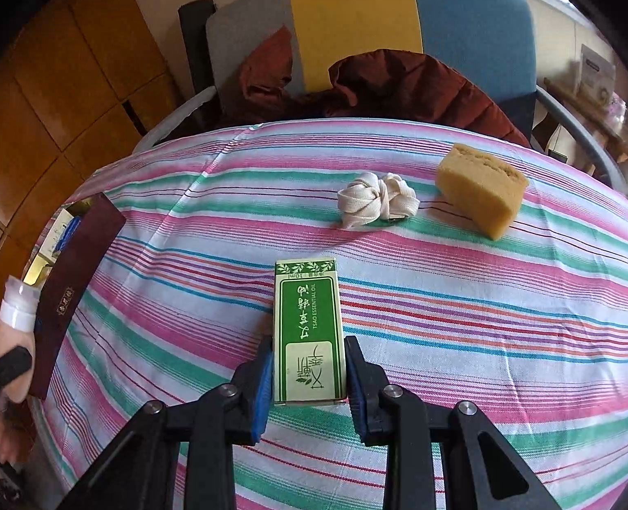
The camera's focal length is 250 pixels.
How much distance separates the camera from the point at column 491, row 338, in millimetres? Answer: It's roughly 112 millimetres from the lens.
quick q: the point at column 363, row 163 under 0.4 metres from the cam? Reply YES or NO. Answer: YES
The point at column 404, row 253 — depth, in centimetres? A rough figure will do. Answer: Around 15 centimetres.
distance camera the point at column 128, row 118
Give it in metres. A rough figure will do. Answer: Looks like 0.85 metres.
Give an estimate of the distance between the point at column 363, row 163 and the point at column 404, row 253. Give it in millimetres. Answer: Somewhere around 104 millimetres.
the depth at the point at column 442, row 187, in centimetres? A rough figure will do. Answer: Roughly 16 centimetres from the viewpoint.
